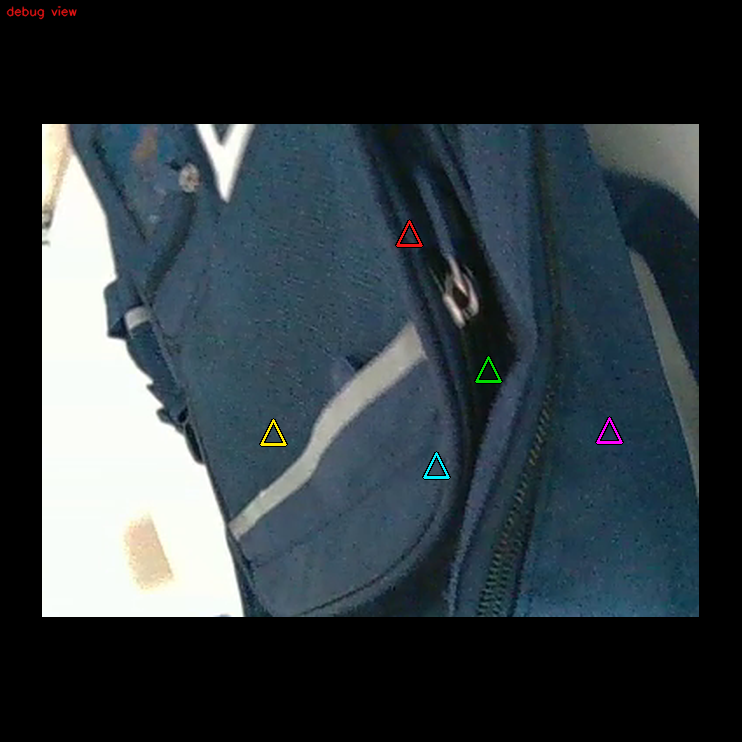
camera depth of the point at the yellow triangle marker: 0.285 m
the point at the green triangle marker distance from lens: 0.169 m
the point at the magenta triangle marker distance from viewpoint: 0.149 m
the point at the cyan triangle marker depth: 0.183 m
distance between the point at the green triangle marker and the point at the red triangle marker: 0.040 m
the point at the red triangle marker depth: 0.178 m
